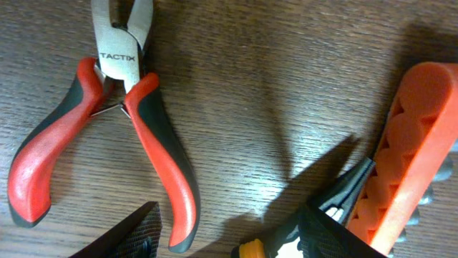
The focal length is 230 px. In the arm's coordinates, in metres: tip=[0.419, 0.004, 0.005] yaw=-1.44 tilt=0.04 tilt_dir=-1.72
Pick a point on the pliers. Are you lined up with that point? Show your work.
Pliers: at (122, 40)
Spot straight below the gripper: (225, 191)
Gap right in the picture ≈ -0.032 m
Gap up in the picture ≈ 0.066 m
Picture right, in the arm's axes = (cos(yaw), sin(yaw)) = (cos(-1.44), sin(-1.44)) = (0.130, -0.991)
Picture up, in the arm's axes = (-sin(yaw), cos(yaw)) = (0.991, 0.130)
Move = gap right × picture right + gap up × picture up = -0.032 × (0.130, -0.991) + 0.066 × (0.991, 0.130) = (0.061, 0.040) m
New position = tip + move = (0.419, 0.004) + (0.061, 0.040) = (0.480, 0.044) m
Distance to move = √(0.061² + 0.040²) = 0.073 m
Lined up (within 0.02 m)? 0.073 ≥ 0.02, so no
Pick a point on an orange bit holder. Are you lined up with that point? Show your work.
Orange bit holder: at (420, 132)
Spot straight below the gripper: (225, 191)
Gap right in the picture ≈ 0.064 m
Gap up in the picture ≈ 0.038 m
Picture right, in the arm's axes = (cos(yaw), sin(yaw)) = (cos(-1.44), sin(-1.44)) = (0.130, -0.991)
Picture up, in the arm's axes = (-sin(yaw), cos(yaw)) = (0.991, 0.130)
Move = gap right × picture right + gap up × picture up = 0.064 × (0.130, -0.991) + 0.038 × (0.991, 0.130) = (0.046, -0.058) m
New position = tip + move = (0.419, 0.004) + (0.046, -0.058) = (0.465, -0.054) m
Distance to move = √(0.046² + (-0.058)²) = 0.074 m
Lined up (within 0.02 m)? 0.074 ≥ 0.02, so no
